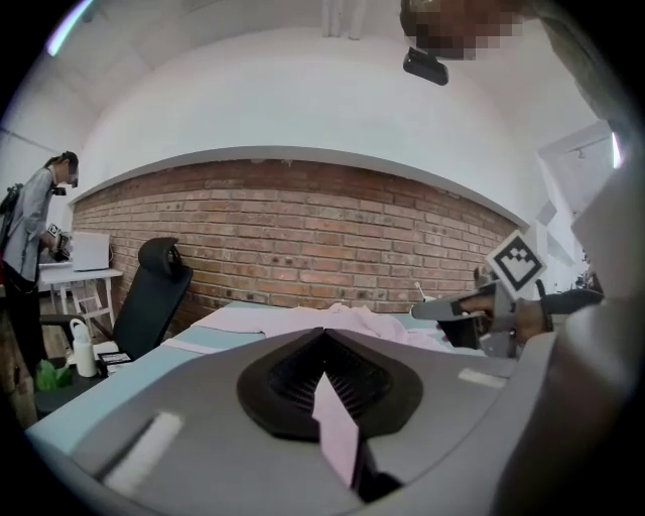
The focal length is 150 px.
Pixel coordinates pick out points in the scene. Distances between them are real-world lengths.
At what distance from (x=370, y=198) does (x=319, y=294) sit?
507 millimetres

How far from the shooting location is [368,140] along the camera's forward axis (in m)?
0.54

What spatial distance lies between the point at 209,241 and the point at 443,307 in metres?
0.86

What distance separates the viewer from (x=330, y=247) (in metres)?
0.67

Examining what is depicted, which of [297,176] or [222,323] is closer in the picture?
[222,323]

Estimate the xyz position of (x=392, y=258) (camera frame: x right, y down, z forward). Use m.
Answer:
(0.339, 0.013, 0.679)

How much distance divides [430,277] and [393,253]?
0.26 m

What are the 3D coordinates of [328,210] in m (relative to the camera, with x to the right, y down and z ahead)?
(0.032, -0.206, 0.666)

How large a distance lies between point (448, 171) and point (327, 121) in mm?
621

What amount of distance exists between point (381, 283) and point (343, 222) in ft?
1.10

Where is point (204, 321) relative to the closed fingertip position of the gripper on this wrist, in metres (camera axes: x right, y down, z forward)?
(-0.384, 0.161, 0.287)

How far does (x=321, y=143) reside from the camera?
0.53 meters

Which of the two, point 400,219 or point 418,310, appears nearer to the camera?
point 418,310

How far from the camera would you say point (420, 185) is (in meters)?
0.69

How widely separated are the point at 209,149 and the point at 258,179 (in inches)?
10.73

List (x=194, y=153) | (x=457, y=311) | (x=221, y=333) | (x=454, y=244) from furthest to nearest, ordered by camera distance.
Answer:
(x=454, y=244) → (x=194, y=153) → (x=221, y=333) → (x=457, y=311)

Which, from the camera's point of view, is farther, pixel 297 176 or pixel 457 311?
pixel 297 176

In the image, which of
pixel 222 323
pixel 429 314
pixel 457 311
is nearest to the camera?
pixel 457 311

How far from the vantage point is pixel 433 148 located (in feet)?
1.81

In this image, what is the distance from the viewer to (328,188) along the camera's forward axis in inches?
26.25

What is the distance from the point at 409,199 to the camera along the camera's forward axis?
687 mm

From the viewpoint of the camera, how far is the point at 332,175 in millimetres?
667

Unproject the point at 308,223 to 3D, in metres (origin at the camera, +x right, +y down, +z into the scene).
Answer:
(-0.053, -0.144, 0.662)

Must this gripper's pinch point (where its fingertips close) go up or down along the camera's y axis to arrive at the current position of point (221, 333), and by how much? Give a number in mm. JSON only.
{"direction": "down", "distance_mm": 168}

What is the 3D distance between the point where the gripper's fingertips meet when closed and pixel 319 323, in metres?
0.41

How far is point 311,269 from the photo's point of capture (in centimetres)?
66.0

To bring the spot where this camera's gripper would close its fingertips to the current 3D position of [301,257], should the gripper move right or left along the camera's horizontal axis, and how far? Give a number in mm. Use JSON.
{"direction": "left", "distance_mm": 91}
